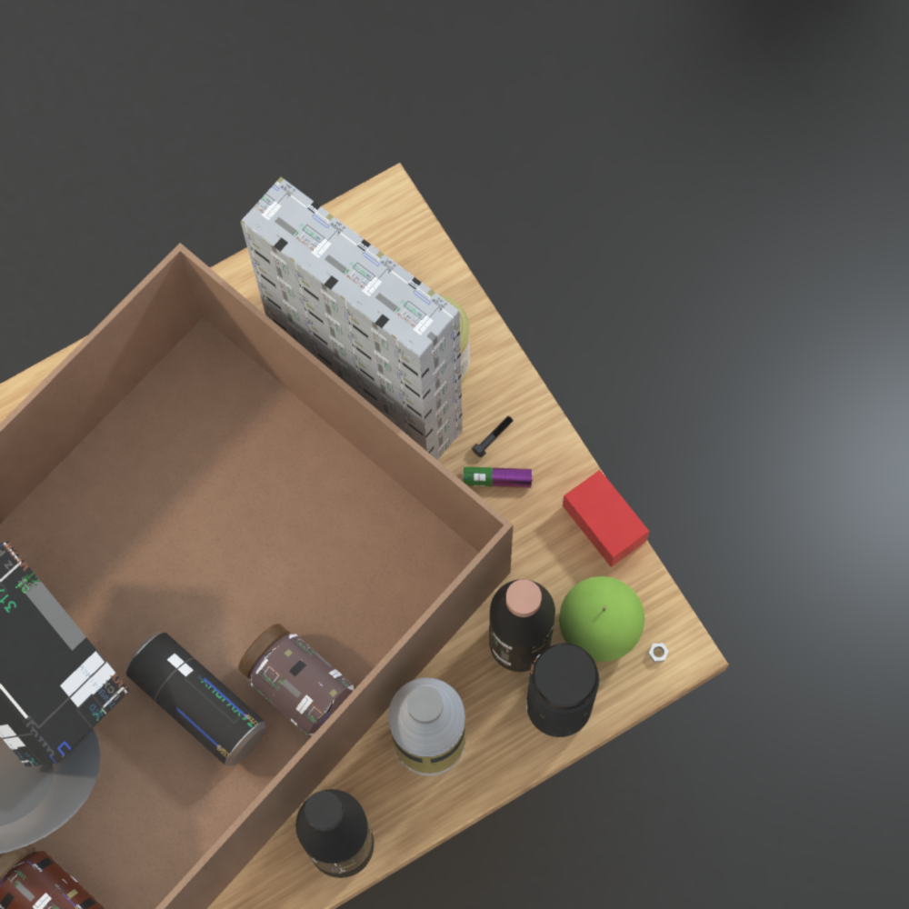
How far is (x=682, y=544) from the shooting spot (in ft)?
9.17

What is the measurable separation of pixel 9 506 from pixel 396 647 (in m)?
0.44

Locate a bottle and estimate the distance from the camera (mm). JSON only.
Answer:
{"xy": [427, 726], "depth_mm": 1787}

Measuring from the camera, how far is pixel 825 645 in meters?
2.75

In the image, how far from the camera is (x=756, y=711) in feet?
8.95

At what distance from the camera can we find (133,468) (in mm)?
2019

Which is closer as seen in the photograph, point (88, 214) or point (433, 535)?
point (433, 535)

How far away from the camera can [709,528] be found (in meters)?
2.80

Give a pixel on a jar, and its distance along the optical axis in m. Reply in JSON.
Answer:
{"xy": [562, 690], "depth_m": 1.807}

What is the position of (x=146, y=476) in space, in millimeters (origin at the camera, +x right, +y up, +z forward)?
(-294, -21, 2017)

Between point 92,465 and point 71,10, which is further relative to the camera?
point 71,10

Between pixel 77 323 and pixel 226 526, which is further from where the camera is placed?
pixel 77 323

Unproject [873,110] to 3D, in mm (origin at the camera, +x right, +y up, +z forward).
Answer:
(592, 487, 2981)

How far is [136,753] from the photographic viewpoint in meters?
1.94

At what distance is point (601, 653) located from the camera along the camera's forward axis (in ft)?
6.27

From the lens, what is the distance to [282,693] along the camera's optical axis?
1.90 m

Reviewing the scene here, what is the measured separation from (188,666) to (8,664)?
0.18 metres

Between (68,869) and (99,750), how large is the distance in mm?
120

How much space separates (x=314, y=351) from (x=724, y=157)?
118.5 centimetres
